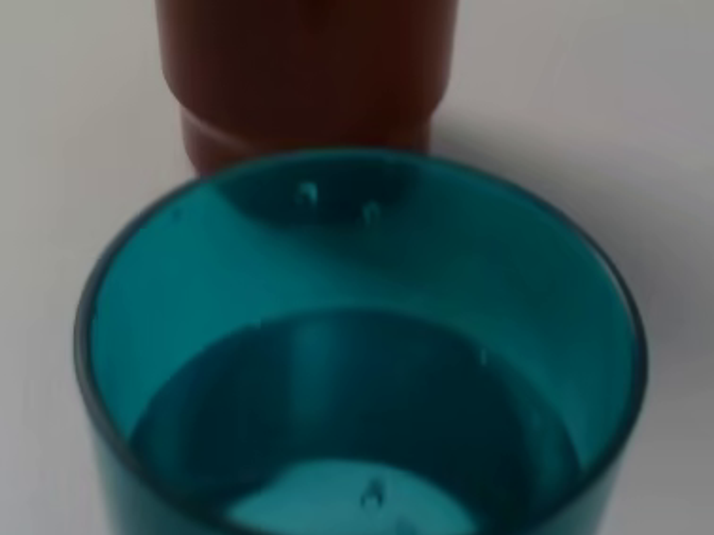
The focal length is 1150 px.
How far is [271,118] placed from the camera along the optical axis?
0.915 feet

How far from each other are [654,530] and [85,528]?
4.50 inches

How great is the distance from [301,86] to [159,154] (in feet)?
0.199

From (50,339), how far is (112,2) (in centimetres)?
14.4

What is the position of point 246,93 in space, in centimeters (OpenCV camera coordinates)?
(-2.6, -4.1, 27.5)

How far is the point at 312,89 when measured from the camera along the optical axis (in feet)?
0.896

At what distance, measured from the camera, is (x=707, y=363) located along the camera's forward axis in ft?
0.872

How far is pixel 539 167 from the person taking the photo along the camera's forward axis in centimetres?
31.7

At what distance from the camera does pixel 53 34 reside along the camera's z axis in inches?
13.97

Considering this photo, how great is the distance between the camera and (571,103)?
341 mm

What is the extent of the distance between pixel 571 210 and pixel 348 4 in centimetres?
8.5

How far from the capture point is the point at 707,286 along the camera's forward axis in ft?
0.936

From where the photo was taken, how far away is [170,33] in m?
0.278

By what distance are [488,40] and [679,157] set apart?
0.075m

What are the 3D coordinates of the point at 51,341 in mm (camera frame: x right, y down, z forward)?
(-69, 17, 264)

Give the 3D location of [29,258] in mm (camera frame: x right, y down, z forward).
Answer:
(-80, -2, 284)

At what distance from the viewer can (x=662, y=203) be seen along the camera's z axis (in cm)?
30.9
